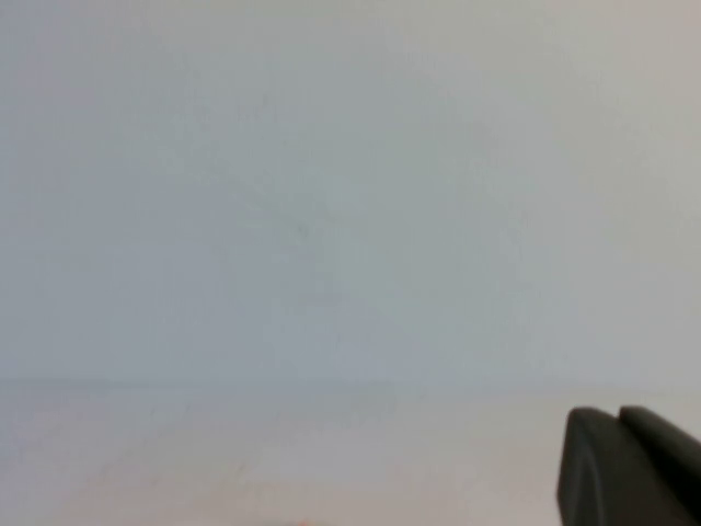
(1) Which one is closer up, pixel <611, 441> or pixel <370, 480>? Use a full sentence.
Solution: In this photo, of pixel <611, 441> and pixel <370, 480>, the one closer to the camera is pixel <611, 441>.
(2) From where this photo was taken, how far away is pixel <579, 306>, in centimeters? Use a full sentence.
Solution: Relative to the camera, pixel <579, 306> sits at a depth of 59.2 centimetres.
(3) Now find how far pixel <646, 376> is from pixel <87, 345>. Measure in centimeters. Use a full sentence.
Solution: Measured in 3D, the distance from pixel <87, 345> to pixel <646, 376> is 55.1 centimetres.
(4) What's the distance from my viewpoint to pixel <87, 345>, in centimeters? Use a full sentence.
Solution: Pixel <87, 345> sits 70.0 centimetres from the camera.
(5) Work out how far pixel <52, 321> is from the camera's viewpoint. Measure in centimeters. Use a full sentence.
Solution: The distance from the camera to pixel <52, 321> comes out to 69.7 centimetres.
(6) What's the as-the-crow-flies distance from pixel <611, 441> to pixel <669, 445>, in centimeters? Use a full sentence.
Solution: The real-world distance between pixel <611, 441> and pixel <669, 445> is approximately 0.8 centimetres.
